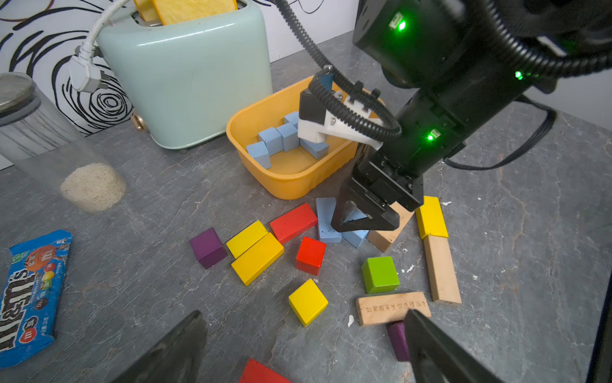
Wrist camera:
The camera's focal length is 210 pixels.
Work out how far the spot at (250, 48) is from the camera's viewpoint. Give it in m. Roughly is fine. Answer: About 0.33 metres from the camera.
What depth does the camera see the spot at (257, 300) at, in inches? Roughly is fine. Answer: About 10 inches from the camera.
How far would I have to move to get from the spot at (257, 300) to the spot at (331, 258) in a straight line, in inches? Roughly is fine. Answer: My estimate is 4 inches.
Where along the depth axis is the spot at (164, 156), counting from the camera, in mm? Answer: 370 millimetres or so.
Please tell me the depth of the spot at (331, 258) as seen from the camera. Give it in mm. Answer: It's roughly 275 millimetres from the lens.
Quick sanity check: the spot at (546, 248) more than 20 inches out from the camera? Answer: No.
